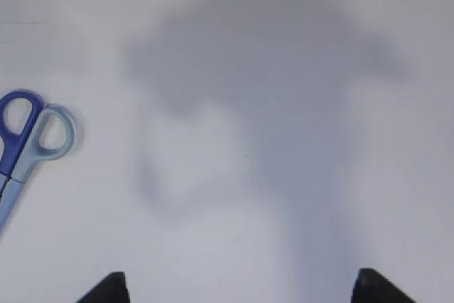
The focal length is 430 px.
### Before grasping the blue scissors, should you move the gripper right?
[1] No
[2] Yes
1

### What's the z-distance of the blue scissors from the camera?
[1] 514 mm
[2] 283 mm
2

